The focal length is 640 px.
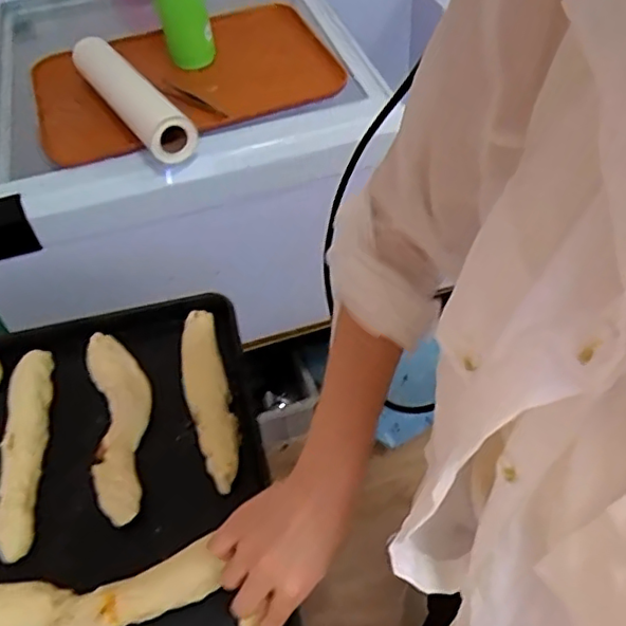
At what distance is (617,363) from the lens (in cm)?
20.3

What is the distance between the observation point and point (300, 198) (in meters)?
0.994

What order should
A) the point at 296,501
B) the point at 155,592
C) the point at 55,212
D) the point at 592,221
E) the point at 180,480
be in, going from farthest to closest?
the point at 55,212 > the point at 180,480 > the point at 155,592 > the point at 296,501 > the point at 592,221

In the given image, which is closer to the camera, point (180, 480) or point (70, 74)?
point (180, 480)

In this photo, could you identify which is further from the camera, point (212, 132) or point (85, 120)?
point (85, 120)

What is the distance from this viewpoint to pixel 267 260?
103.3 centimetres

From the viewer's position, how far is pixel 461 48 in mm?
283

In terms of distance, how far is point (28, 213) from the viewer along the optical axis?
0.790 metres

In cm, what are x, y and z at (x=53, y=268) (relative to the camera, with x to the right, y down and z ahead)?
(-34.5, -6.0, 84.4)

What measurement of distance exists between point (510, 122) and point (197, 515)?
0.461 m

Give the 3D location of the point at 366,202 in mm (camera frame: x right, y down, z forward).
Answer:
(39, -81, 465)

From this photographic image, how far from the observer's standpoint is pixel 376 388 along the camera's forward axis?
0.456 m

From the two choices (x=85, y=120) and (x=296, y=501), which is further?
(x=85, y=120)

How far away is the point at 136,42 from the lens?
3.345 feet

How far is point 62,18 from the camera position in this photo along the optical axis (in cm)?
122.7

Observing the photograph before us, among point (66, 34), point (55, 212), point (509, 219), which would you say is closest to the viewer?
point (509, 219)

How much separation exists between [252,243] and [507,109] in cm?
74.1

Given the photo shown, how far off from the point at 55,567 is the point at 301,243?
62.7cm

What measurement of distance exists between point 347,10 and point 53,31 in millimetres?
616

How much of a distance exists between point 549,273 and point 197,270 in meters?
0.792

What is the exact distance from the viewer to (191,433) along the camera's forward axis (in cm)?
64.9

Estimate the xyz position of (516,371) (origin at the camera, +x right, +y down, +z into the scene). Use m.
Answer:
(0.071, 0.021, 0.222)
